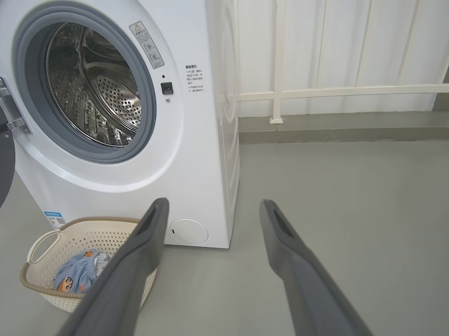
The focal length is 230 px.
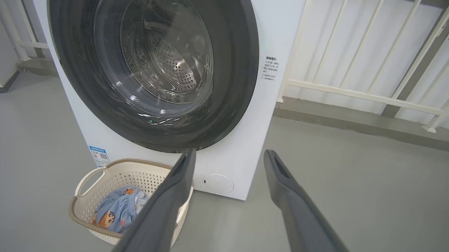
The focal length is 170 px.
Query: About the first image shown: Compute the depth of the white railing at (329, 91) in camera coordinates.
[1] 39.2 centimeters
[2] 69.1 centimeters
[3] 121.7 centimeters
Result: [3]
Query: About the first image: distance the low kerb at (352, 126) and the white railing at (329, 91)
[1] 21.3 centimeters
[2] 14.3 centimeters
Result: [1]
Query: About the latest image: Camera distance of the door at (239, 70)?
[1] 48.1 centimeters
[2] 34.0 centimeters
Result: [2]
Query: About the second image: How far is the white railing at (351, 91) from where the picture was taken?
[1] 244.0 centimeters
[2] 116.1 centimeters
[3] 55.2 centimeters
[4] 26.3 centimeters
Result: [2]
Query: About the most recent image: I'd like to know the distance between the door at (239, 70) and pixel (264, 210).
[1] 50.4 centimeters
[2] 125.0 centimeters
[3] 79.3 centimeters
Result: [1]
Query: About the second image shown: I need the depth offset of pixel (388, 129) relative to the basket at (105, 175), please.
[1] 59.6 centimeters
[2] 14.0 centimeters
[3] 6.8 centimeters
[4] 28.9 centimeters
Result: [1]
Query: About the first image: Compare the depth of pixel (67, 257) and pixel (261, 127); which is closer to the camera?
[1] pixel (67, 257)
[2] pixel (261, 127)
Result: [1]
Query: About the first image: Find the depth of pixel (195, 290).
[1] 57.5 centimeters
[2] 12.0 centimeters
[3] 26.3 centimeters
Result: [1]
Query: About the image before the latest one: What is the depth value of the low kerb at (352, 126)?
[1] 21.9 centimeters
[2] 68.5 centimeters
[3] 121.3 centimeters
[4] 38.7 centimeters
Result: [3]
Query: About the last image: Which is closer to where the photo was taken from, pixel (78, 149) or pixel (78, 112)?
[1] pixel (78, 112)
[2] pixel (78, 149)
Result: [1]
